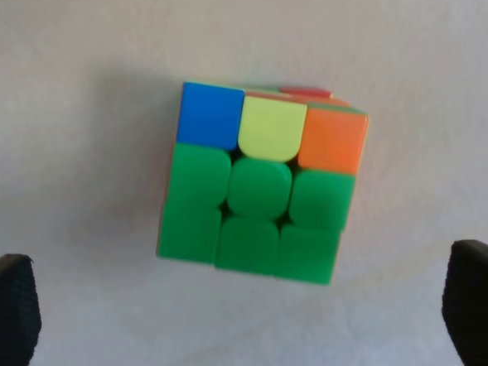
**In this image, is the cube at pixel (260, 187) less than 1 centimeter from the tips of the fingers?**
no

